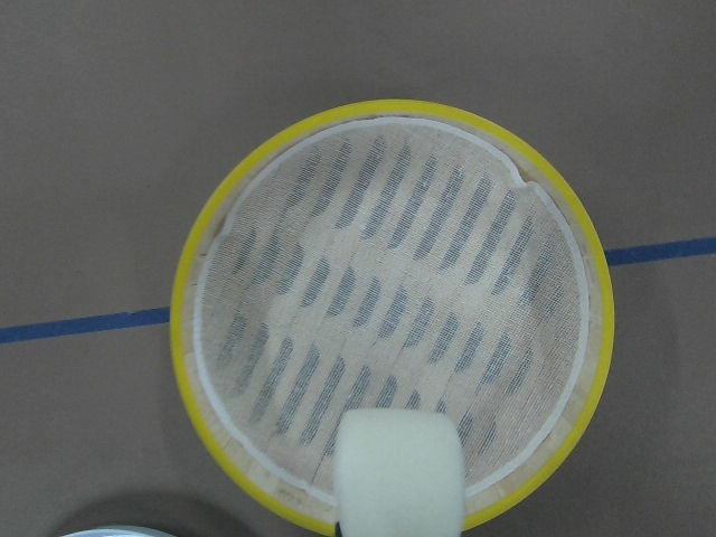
Tell me how far into the scene the point at (587, 349) sits, measured from the camera.
(A) 2.002 m
(B) 0.525 m
(C) 0.268 m
(D) 1.025 m
Answer: (C) 0.268 m
Compute the depth of the point at (642, 339) in camera coordinates.
(A) 1.186 m
(B) 0.306 m
(C) 0.602 m
(D) 0.155 m
Answer: (B) 0.306 m
distance from the point at (376, 323) to the point at (511, 310)?
(A) 0.075 m
(B) 0.018 m
(C) 0.008 m
(D) 0.036 m
Answer: (A) 0.075 m
depth from camera for the point at (303, 344)
(A) 0.134 m
(B) 0.293 m
Answer: (B) 0.293 m
